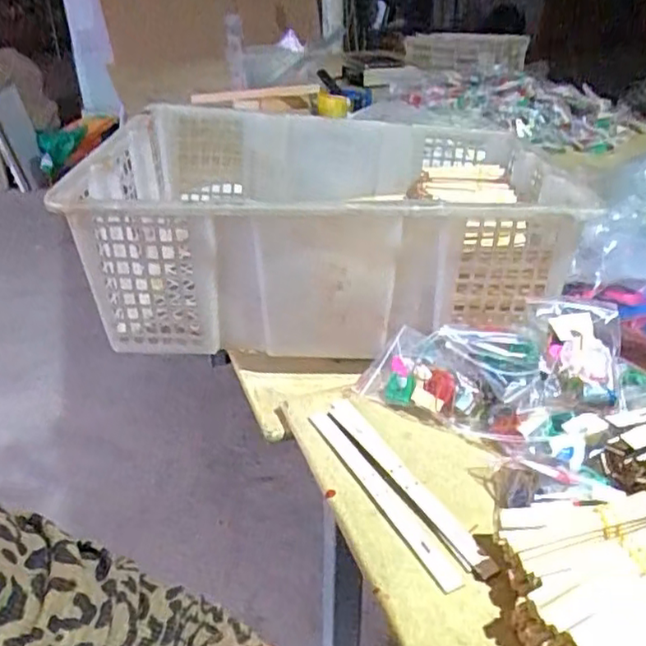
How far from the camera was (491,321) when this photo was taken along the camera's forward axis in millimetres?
611

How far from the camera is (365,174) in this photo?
33.82 inches

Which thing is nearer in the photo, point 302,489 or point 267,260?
point 267,260

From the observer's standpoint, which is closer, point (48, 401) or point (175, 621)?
point (175, 621)

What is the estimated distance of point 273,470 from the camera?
1.52 meters

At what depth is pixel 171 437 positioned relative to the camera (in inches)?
65.38

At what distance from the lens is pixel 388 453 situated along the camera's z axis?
1.691 feet

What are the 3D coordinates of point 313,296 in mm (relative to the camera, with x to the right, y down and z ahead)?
(-9, -25, 592)

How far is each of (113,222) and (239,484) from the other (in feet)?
3.55

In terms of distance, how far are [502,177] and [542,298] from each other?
256 millimetres

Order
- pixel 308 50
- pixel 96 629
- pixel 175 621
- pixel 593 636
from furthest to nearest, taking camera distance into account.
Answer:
pixel 308 50
pixel 593 636
pixel 175 621
pixel 96 629

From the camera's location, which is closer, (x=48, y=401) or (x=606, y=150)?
(x=606, y=150)

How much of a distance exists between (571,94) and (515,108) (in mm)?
132

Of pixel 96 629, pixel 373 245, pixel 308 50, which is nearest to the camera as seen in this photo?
pixel 96 629

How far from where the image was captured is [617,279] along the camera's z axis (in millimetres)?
652

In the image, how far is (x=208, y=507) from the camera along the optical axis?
1491 mm

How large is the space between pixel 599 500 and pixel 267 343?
0.33m

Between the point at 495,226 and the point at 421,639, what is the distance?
0.34 meters

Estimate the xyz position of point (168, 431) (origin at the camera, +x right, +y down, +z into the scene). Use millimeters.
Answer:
(-407, 286, 1686)

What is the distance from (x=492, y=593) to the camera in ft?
1.35

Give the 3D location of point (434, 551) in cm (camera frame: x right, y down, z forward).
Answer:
(7.7, 15.8, 44.2)

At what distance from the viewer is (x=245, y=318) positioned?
616mm

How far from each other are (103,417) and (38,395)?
302mm
